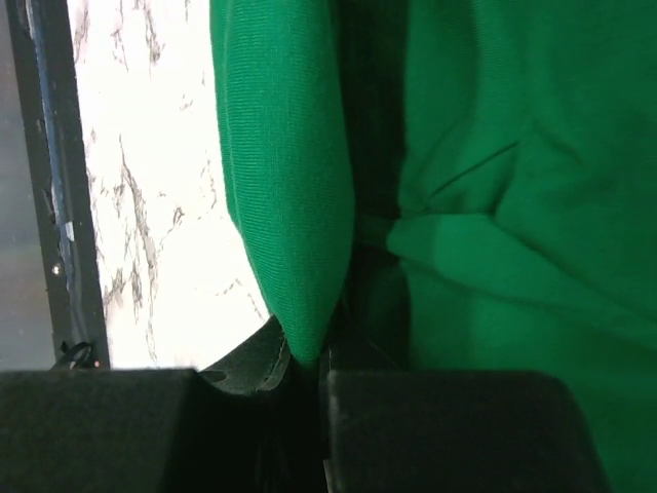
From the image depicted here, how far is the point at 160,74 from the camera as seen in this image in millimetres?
218

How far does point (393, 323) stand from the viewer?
126 millimetres

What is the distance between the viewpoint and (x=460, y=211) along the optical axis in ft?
0.361

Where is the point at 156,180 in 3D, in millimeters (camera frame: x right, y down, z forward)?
(-103, -40, 236)

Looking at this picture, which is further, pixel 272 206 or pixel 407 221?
pixel 407 221

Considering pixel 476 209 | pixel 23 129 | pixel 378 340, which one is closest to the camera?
pixel 476 209

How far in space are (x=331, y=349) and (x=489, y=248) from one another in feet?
0.154

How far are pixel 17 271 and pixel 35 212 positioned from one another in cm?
11.7

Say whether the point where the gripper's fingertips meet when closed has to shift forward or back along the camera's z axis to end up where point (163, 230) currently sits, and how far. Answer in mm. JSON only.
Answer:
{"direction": "forward", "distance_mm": 89}

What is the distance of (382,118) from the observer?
124 millimetres

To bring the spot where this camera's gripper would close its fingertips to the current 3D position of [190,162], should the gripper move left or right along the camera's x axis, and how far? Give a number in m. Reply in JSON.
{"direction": "left", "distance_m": 0.068}

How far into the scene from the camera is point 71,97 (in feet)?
0.985

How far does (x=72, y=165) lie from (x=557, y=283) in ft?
1.145

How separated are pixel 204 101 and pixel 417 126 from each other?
12.3cm

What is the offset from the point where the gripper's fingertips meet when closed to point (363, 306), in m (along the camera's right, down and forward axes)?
(0.017, -0.001, -0.019)

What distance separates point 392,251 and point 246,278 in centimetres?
9.5

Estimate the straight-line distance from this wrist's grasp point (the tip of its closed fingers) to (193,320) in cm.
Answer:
11.2

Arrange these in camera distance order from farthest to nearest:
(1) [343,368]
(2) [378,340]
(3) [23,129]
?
(3) [23,129]
(2) [378,340]
(1) [343,368]

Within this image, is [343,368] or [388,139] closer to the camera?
[343,368]

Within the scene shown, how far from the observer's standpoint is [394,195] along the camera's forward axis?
125mm

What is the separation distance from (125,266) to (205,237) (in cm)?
10.3

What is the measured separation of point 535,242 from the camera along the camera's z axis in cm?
9.5

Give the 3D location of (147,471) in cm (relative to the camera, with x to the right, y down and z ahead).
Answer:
(-1.5, 1.8, 3.2)

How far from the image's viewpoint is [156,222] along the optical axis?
0.242m

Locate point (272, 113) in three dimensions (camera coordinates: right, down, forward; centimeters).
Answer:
(-1.3, -3.0, 9.0)

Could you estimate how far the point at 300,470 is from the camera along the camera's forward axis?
9.6 centimetres

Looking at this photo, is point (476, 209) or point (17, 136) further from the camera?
point (17, 136)
